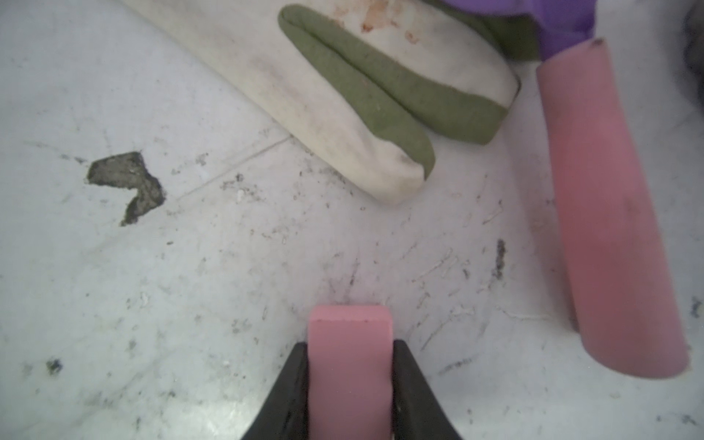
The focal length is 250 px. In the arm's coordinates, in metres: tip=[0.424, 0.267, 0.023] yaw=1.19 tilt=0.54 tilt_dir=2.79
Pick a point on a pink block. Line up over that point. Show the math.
Pink block: pixel (350, 332)
Where the gripper would land: (345, 353)
Gap right in the picture ≈ 0.002 m
Gap up in the picture ≈ 0.012 m
Picture right, in the arm's axes = (cos(yaw), sin(yaw)) = (cos(1.19), sin(1.19)) = (0.372, 0.928)
Picture up, in the arm's axes = (-sin(yaw), cos(yaw)) = (-0.928, 0.372)
Move = gap right × picture right + gap up × picture up = 0.002 × (0.372, 0.928) + 0.012 × (-0.928, 0.372) = (-0.010, 0.006) m
Target = tip + move = (0.424, 0.267) + (-0.010, 0.006) = (0.414, 0.273) m
Distance to move = √((-0.010)² + 0.006²) = 0.012 m
Already lined up (within 0.02 m)? 0.012 < 0.02, so yes
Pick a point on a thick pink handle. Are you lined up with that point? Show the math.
Thick pink handle: pixel (614, 252)
Where the gripper would land: (345, 353)
Gap right in the picture ≈ 0.084 m
Gap up in the picture ≈ 0.037 m
Picture right, in the arm's axes = (cos(yaw), sin(yaw)) = (cos(1.19), sin(1.19)) = (0.372, 0.928)
Picture up, in the arm's axes = (-sin(yaw), cos(yaw)) = (-0.928, 0.372)
Move = gap right × picture right + gap up × picture up = 0.084 × (0.372, 0.928) + 0.037 × (-0.928, 0.372) = (-0.003, 0.092) m
Target = tip + move = (0.424, 0.267) + (-0.003, 0.092) = (0.421, 0.359) m
Distance to move = √((-0.003)² + 0.092²) = 0.092 m
Lined up (within 0.02 m)? 0.092 ≥ 0.02, so no
